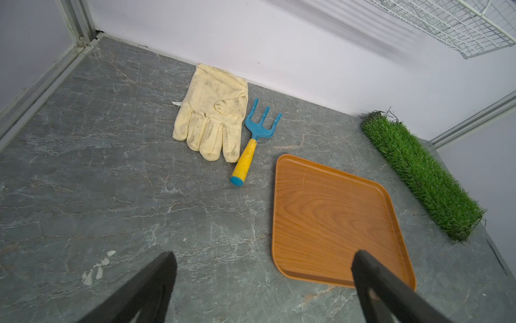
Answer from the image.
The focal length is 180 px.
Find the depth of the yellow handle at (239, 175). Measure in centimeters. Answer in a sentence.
The distance from the camera to the yellow handle at (239, 175) is 31.9 cm.
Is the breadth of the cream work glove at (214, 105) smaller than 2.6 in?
no
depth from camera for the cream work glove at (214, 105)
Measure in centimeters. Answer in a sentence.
The cream work glove at (214, 105) lies at roughly 40.0 cm from the camera.
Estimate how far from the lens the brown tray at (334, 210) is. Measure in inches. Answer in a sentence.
In camera coordinates, the brown tray at (334, 210) has a depth of 14.9 in.
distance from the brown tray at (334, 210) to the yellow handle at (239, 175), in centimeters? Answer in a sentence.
Measured point to point, the brown tray at (334, 210) and the yellow handle at (239, 175) are 21.3 cm apart.
